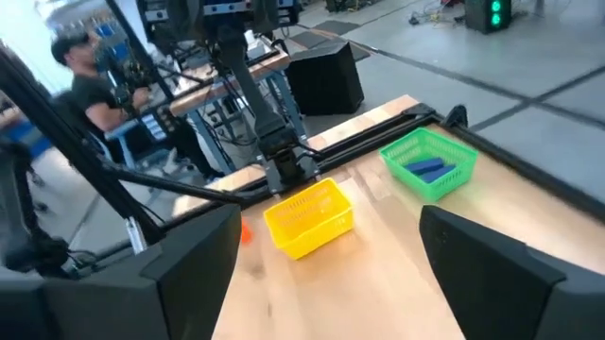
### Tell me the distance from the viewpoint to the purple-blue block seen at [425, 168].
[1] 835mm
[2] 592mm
[2]

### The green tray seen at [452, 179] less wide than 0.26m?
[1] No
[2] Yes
[2]

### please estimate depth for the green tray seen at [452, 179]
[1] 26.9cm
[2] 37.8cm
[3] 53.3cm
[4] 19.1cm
[3]

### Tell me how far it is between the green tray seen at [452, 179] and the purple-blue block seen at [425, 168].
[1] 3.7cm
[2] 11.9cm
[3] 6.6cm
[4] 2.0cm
[3]

